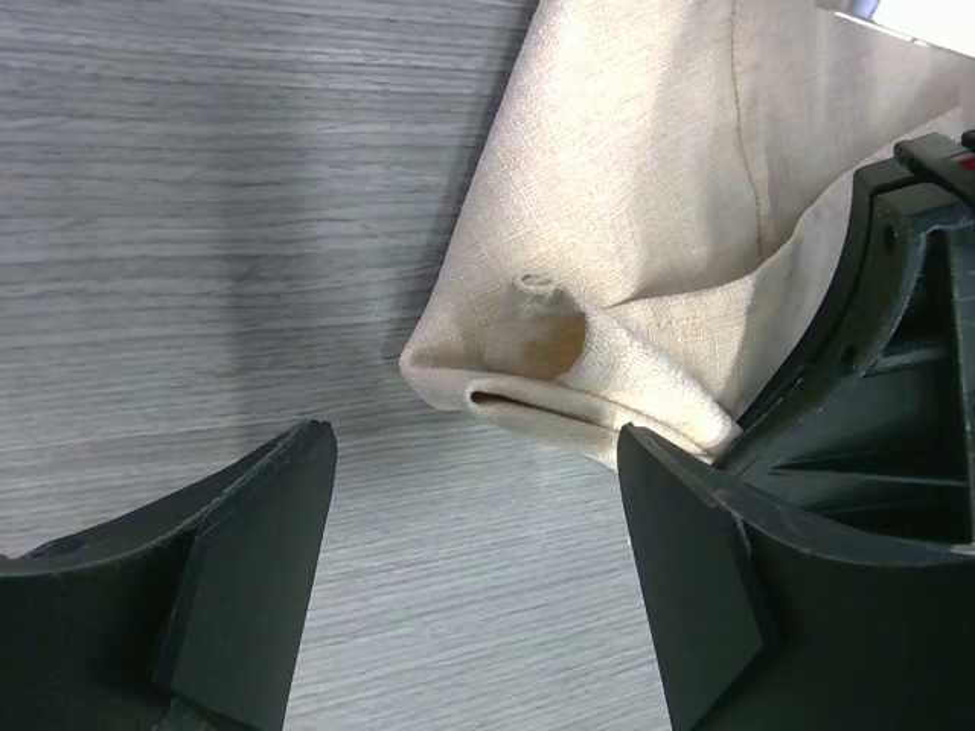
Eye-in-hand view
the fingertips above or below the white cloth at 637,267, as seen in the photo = below
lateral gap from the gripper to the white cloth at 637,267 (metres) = right by 0.050
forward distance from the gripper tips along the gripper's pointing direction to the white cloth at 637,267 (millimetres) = 62
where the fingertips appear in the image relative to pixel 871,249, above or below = below
